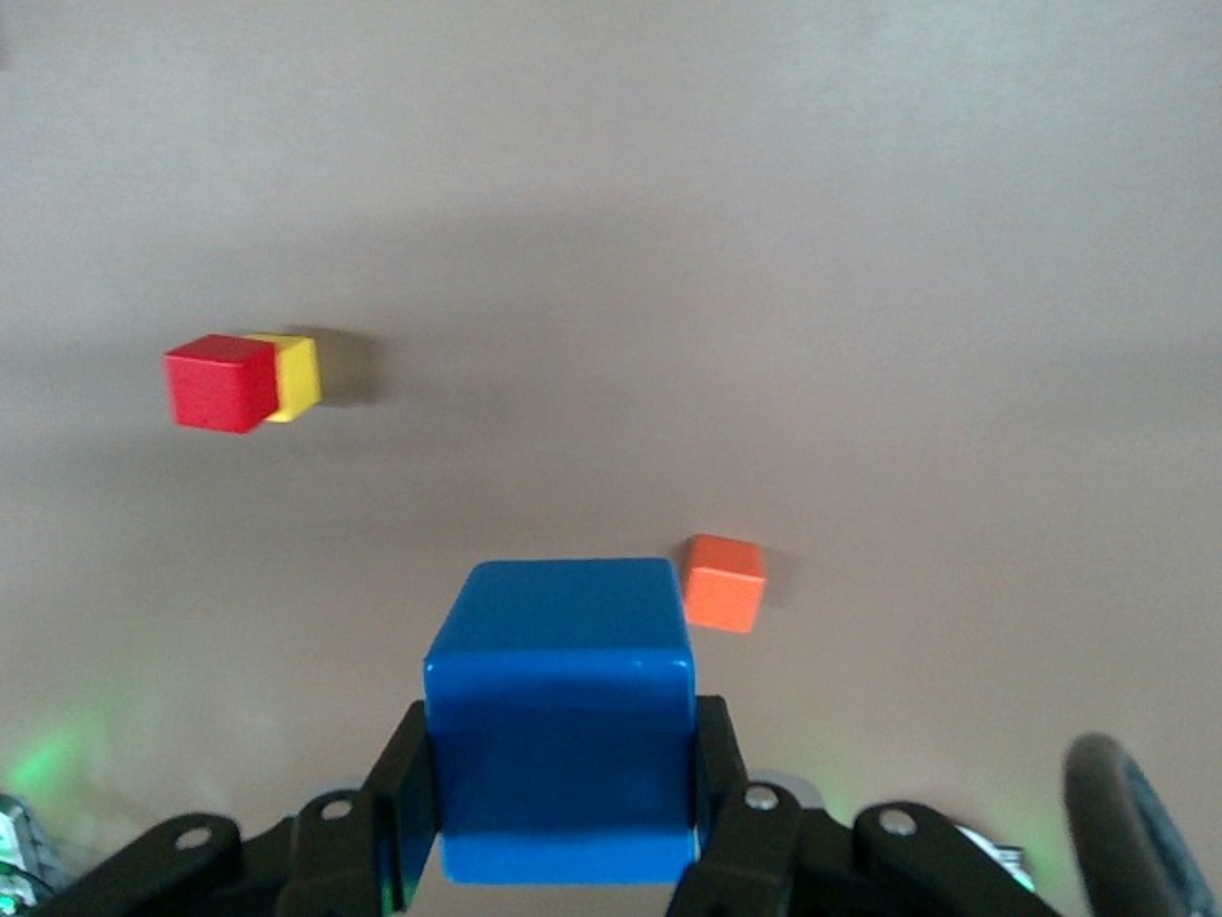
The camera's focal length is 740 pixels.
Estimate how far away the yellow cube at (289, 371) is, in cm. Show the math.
True size ≈ 5.8 cm
Opposite edges: (280, 334), (300, 414)
Size in the image = √((300 − 280)² + (414 − 334)²) = 82 px
Distance = focal length × true size ÷ size in the image = 740 × 5.8 ÷ 82 = 52.3 cm
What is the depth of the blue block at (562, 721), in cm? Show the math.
True size ≈ 4.8 cm
Opposite edges: (429, 725), (695, 719)
Size in the image = √((695 − 429)² + (725 − 719)²) = 266 px
Distance = focal length × true size ÷ size in the image = 740 × 4.8 ÷ 266 = 13.4 cm
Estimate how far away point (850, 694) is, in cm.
62.4
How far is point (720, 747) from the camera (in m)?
0.13
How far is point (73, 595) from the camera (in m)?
0.67
